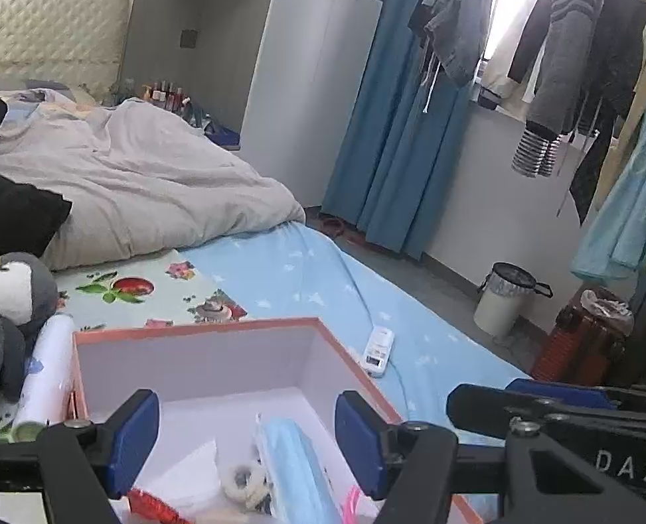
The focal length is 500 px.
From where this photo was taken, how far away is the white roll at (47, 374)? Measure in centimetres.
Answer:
~49.0 centimetres
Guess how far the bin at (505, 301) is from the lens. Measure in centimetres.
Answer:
~215.9 centimetres
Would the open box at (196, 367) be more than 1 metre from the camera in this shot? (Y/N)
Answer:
N
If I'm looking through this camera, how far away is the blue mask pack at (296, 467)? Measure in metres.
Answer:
~0.467 metres
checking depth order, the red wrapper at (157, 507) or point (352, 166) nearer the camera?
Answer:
the red wrapper at (157, 507)
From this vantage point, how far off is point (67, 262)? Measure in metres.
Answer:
~0.755 metres
